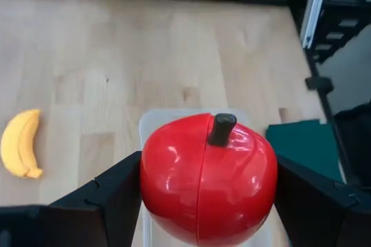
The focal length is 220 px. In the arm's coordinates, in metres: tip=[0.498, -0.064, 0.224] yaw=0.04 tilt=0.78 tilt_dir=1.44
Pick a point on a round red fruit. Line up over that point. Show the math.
Round red fruit: pixel (205, 179)
Where the gripper would land: (209, 164)
Error right in the image ≈ -0.011 m
Error up in the image ≈ -0.013 m
Image right, in the arm's axes = (cos(yaw), sin(yaw)) = (cos(0.04), sin(0.04)) = (0.999, 0.040)
Image up, in the arm's axes = (-sin(yaw), cos(yaw)) = (-0.040, 0.999)
Move = error right · image right + error up · image up = -0.011 · (0.999, 0.040) + (-0.013) · (-0.040, 0.999) = (-0.010, -0.013) m
New position = tip + move = (0.498, -0.064) + (-0.010, -0.013) = (0.488, -0.077) m
Length of the move = √((-0.010)² + (-0.013)²) = 0.016 m
Already lined up (within 0.02 m)? 0.016 < 0.02, so yes
